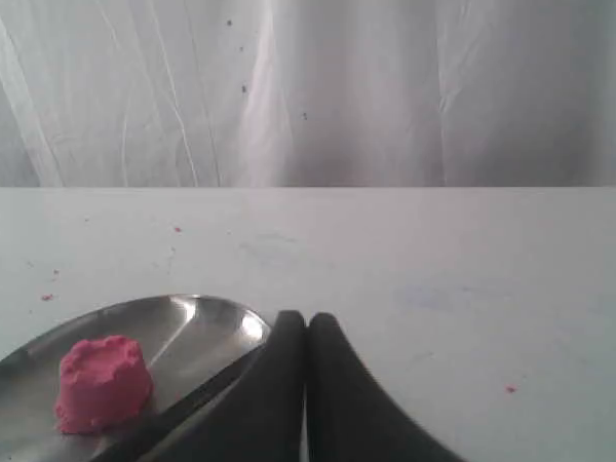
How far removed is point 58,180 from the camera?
0.898 meters

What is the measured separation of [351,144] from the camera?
2.348ft

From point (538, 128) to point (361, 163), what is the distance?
0.758 ft

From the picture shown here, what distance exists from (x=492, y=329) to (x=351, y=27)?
16.63 inches

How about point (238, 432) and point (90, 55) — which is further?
point (90, 55)

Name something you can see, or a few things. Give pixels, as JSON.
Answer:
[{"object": "plate", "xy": [199, 330]}, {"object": "knife", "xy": [175, 409]}, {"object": "dough", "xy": [103, 382]}]

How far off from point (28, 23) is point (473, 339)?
2.494 feet

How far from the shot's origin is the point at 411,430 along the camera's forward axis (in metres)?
0.069

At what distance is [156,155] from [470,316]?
1.925 feet

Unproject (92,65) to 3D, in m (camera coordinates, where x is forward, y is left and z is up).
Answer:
(0.763, 0.326, 0.251)

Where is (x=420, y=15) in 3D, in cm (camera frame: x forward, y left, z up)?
(60.6, -13.6, 26.0)

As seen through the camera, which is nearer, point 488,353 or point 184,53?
point 488,353

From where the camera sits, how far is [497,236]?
0.523m

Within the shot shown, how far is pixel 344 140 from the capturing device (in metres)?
0.716

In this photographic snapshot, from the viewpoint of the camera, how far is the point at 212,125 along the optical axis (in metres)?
0.766

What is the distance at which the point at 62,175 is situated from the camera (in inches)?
35.06

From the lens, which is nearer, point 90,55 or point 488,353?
point 488,353

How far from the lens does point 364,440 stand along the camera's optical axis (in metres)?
0.065
